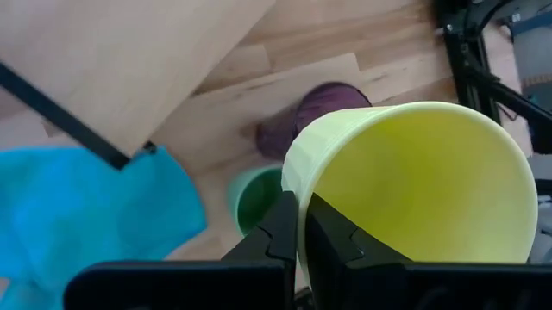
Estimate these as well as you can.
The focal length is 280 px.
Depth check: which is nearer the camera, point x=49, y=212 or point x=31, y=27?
Point x=31, y=27 is in front.
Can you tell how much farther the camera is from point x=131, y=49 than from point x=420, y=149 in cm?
Roughly 6.1 centimeters.
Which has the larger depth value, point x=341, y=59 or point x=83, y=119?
The farther one is point x=341, y=59.
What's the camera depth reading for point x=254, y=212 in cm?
Close to 27.4 centimeters.
